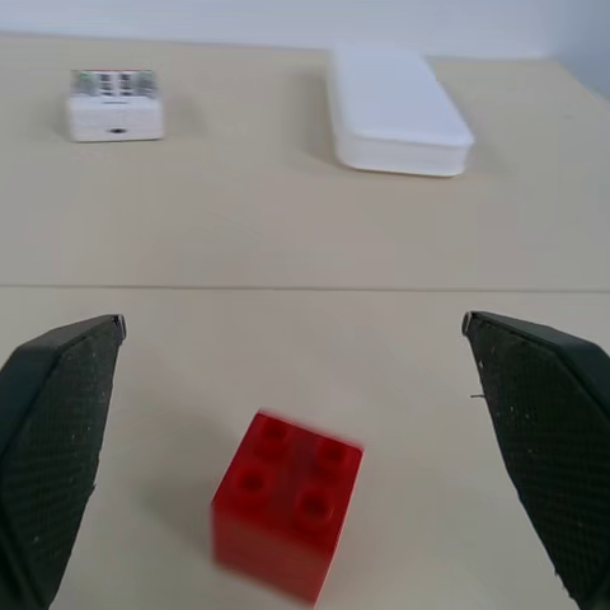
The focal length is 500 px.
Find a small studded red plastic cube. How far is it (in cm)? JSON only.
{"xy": [285, 520], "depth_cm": 12.4}
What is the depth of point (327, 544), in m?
0.120
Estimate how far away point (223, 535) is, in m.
0.135
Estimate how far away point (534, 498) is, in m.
0.077
